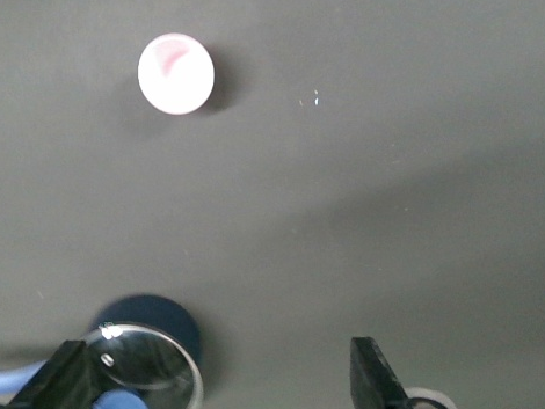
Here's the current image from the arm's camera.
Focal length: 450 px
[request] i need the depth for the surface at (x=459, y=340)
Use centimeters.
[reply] 65.6 centimeters
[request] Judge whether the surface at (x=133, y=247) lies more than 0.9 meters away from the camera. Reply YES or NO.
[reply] NO
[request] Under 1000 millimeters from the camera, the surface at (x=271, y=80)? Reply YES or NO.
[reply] YES
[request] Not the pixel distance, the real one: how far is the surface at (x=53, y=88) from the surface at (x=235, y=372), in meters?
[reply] 0.455 meters
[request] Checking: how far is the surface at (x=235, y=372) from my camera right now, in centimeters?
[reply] 65.2 centimeters
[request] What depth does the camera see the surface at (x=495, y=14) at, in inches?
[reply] 20.7 inches
